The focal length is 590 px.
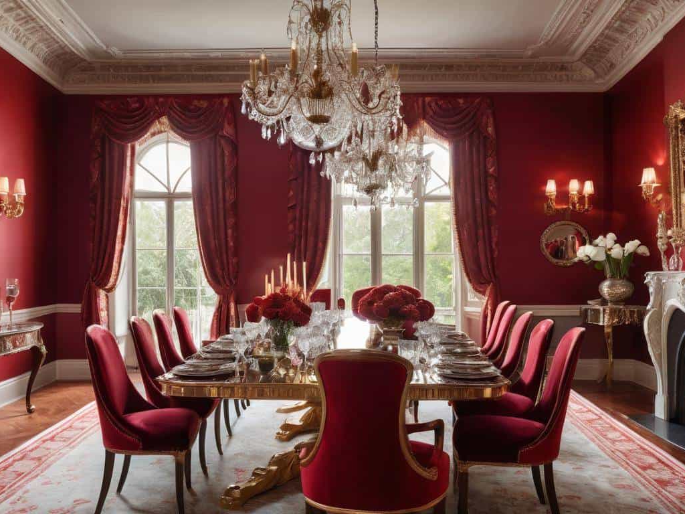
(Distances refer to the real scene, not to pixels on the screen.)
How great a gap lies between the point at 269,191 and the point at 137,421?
407 cm

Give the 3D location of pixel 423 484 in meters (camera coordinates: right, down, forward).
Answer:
(0.31, 0.88, 2.29)

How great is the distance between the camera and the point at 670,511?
310 cm

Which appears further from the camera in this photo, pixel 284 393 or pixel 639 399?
pixel 639 399

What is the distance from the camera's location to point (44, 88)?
20.6 feet

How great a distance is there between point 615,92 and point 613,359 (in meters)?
2.93

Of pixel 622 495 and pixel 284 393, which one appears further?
pixel 622 495

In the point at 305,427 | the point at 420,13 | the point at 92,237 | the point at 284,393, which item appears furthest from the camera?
the point at 92,237

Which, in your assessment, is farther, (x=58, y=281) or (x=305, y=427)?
(x=58, y=281)

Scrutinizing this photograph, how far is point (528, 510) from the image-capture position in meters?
3.10

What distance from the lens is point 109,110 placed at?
652 cm

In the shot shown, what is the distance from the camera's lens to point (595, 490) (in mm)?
3371

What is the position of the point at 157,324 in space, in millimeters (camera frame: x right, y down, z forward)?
(-1223, 448, 3844)

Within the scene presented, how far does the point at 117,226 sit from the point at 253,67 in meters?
3.62

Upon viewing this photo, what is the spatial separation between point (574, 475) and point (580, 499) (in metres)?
0.38

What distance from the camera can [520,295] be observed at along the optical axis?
265 inches

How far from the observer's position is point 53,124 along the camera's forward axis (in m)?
6.55

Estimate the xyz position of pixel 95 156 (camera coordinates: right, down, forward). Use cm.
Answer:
(-277, -113, 651)

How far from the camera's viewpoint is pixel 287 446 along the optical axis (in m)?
4.13

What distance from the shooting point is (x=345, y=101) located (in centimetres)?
383

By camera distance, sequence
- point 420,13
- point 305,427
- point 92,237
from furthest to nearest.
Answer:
1. point 92,237
2. point 420,13
3. point 305,427

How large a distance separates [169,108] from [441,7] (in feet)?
10.3

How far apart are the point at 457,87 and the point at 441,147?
0.69 metres
